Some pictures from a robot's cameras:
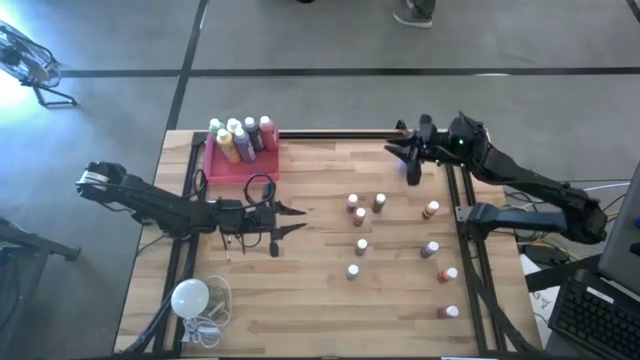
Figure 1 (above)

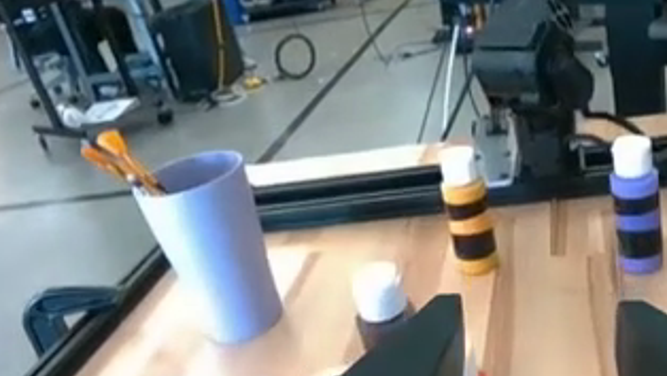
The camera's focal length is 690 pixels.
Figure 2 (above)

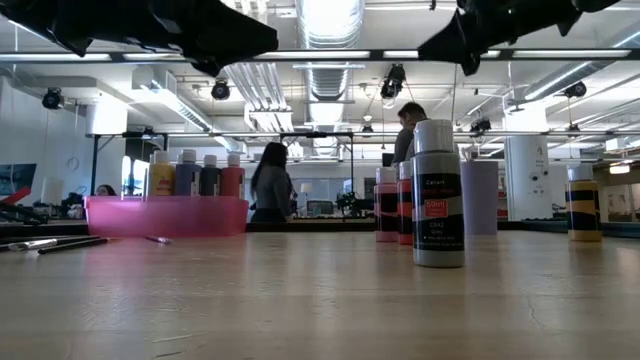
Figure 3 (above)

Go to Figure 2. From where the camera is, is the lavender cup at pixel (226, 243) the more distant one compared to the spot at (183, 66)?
no
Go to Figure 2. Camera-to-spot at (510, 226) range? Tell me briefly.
Looks like 58cm.
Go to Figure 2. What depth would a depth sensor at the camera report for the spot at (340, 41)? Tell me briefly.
It's 504cm away.
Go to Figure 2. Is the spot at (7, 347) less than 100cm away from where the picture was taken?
no
